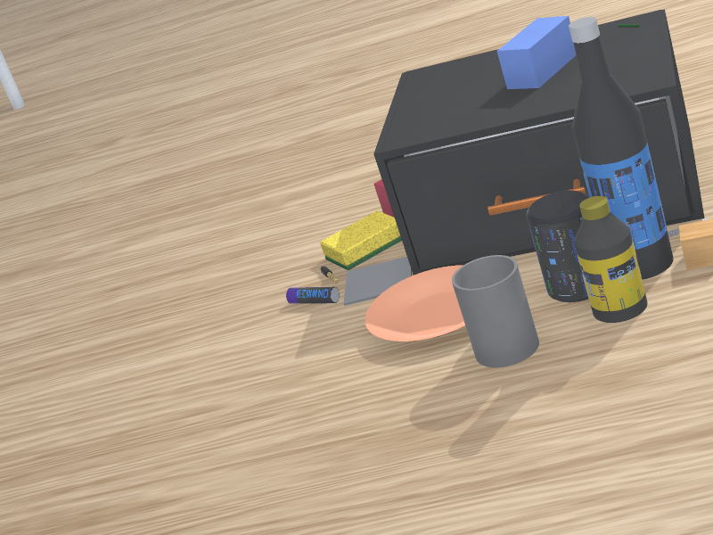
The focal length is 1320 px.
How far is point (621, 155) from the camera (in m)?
1.435
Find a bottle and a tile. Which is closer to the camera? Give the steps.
Bottle: at (609, 263), depth ≈ 140.6 cm
Tile: at (374, 280), depth ≈ 170.0 cm
Compare the depths: 140.6 < 170.0
Answer: bottle
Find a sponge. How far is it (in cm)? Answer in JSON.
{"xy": [361, 240], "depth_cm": 175.9}
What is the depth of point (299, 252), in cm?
185.7
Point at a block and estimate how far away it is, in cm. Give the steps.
Location: (536, 53)
Edge pixels: (520, 31), (555, 73)
Size in pixels = √((555 - 520)² + (73 - 31)²) = 55 px
Real size ≈ 6.9 cm
Depth = focal length × real size / size in pixels = 1320 × 6.9 / 55 = 165.6 cm
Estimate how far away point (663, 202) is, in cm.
157.1
